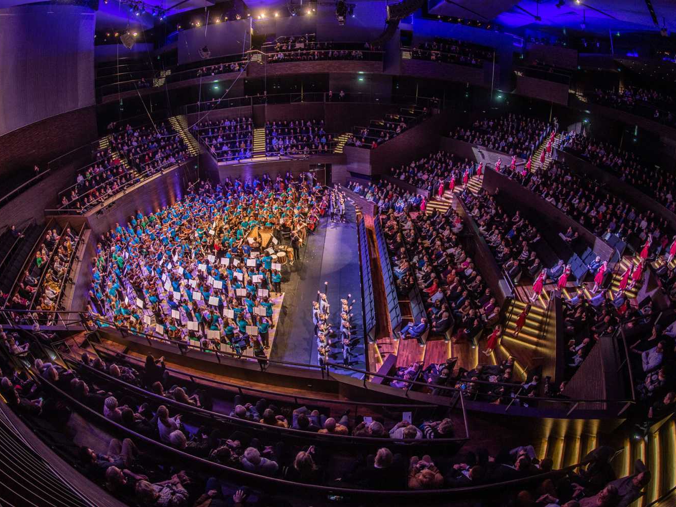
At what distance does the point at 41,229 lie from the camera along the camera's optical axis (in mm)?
17236

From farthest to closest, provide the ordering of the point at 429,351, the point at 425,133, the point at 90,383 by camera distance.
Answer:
1. the point at 425,133
2. the point at 429,351
3. the point at 90,383

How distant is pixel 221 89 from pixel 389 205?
579 inches

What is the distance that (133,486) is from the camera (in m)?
5.46

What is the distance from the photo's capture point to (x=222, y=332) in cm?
1262

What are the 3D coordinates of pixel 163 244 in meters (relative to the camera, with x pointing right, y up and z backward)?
(-6.56, 0.35, -17.99)

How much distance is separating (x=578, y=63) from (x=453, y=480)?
2608cm

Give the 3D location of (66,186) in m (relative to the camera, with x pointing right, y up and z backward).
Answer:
(-11.20, 2.75, -19.82)

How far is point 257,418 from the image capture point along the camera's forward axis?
701 cm

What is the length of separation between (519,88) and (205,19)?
1994 cm

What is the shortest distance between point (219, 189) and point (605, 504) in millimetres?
22538

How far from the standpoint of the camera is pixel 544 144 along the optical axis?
79.9 feet

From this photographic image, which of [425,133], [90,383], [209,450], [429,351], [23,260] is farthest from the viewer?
[425,133]

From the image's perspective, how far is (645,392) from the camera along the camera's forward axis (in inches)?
295

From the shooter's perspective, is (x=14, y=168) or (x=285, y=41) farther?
(x=285, y=41)

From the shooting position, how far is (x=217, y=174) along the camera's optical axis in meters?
26.2

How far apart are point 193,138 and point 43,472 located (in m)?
25.2

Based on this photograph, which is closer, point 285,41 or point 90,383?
point 90,383

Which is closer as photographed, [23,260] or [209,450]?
[209,450]

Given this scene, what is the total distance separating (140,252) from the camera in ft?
57.5

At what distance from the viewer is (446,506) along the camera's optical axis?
5.58m

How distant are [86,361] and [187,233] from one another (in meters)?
10.7

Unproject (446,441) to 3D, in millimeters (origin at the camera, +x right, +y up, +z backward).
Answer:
(1418, -2466, -6269)
